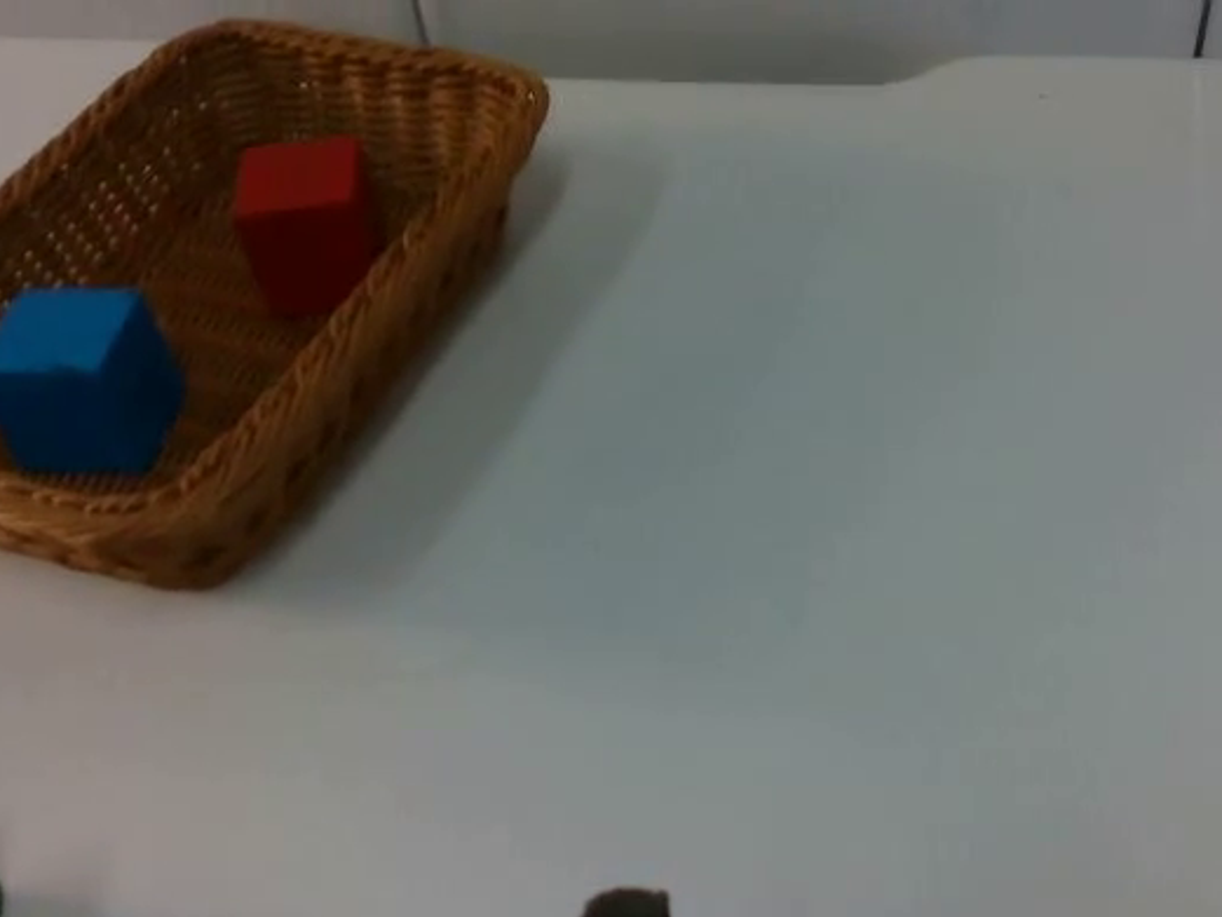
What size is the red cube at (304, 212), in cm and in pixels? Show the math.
Actual size ≈ 6.9 cm
Opposite edges: (297, 143), (315, 314)
Apparent size = √((315 - 297)² + (314 - 143)²) = 172 px
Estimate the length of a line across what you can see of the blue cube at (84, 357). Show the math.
Actual size ≈ 6.8 cm
Opposite edges: (84, 289), (84, 472)
Apparent size = 472 - 289 = 183 px
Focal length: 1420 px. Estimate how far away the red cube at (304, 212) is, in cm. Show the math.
Depth = focal length · actual size / apparent size = 1420 · 6.9 / 172 = 57.0 cm
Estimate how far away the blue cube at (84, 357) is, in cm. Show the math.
Depth = focal length · actual size / apparent size = 1420 · 6.8 / 183 = 52.8 cm
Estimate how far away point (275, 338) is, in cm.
59.9
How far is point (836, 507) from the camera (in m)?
0.529
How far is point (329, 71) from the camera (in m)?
0.651
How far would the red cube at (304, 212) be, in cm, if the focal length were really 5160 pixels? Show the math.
Depth = focal length · actual size / apparent size = 5160 · 6.9 / 172 = 207.0 cm
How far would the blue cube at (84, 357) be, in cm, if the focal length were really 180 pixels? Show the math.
Depth = focal length · actual size / apparent size = 180 · 6.8 / 183 = 6.7 cm
